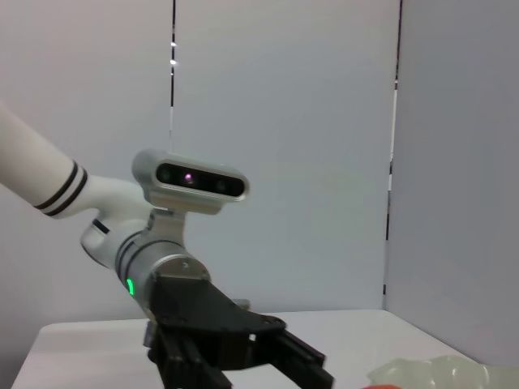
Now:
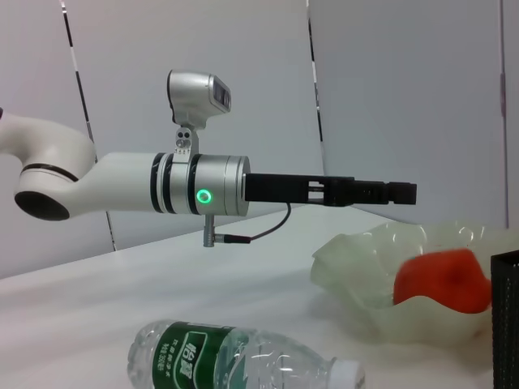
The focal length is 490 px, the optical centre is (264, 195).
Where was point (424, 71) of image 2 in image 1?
[506, 205]
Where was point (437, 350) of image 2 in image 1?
out of view
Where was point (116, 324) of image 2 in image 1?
out of view
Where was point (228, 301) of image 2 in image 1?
out of view
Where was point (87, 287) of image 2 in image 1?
[134, 350]
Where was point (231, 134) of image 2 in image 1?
[299, 224]
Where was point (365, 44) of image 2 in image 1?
[447, 166]
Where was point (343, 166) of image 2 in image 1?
[405, 278]
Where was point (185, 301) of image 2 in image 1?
out of view
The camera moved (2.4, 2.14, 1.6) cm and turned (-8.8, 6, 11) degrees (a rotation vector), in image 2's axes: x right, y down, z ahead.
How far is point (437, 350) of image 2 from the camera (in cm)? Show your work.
Match in image 1: out of view, so can't triangulate
Depth ≈ 41.5 cm
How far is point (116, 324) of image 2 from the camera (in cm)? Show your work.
Match in image 1: out of view, so can't triangulate
Depth ≈ 54.4 cm
